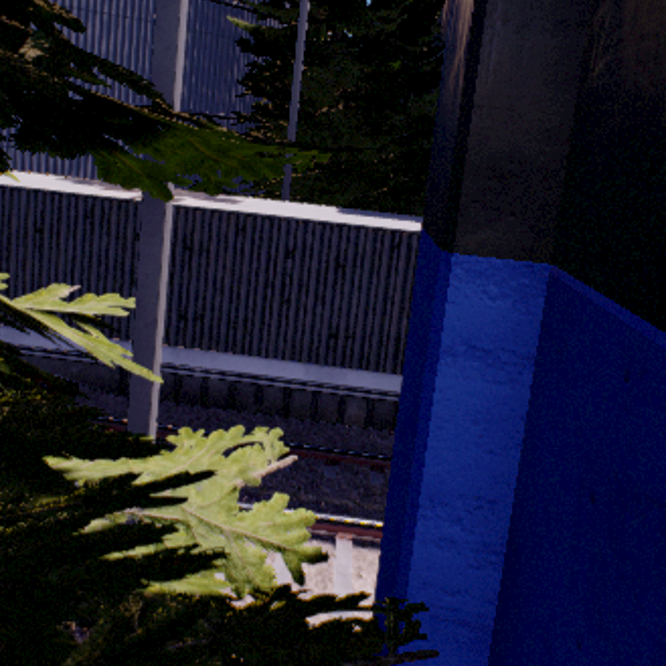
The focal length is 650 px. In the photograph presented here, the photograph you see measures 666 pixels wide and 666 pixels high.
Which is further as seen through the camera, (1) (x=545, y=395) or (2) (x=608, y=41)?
(1) (x=545, y=395)

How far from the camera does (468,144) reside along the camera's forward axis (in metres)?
2.87

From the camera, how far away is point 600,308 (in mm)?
2421

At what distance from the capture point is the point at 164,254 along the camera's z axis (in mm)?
4716

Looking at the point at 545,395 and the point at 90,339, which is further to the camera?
the point at 90,339

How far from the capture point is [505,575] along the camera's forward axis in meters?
3.42

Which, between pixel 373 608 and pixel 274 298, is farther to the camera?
pixel 274 298

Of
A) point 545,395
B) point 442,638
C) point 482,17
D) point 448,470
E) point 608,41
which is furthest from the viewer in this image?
point 442,638

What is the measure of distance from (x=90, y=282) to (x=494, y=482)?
29.5ft

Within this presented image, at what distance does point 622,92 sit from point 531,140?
1.89ft

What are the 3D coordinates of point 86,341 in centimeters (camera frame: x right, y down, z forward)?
(-152, 3, 401)

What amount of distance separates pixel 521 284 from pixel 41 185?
33.0 ft

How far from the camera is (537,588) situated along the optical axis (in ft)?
9.62

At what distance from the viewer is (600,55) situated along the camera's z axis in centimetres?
254

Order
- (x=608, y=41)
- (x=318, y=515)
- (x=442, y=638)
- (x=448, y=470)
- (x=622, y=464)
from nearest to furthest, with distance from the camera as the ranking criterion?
(x=622, y=464), (x=608, y=41), (x=448, y=470), (x=442, y=638), (x=318, y=515)

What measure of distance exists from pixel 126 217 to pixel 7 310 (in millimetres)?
7976

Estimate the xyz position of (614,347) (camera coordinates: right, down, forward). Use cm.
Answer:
(96, 4, 228)

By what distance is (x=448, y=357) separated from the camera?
125 inches

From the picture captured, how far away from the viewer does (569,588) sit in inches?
101

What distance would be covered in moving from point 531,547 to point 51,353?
31.6 feet

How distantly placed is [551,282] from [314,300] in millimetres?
7780

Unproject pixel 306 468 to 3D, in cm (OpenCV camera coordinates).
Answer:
(-45, 218, 1126)

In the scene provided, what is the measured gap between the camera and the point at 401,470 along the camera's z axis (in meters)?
3.79
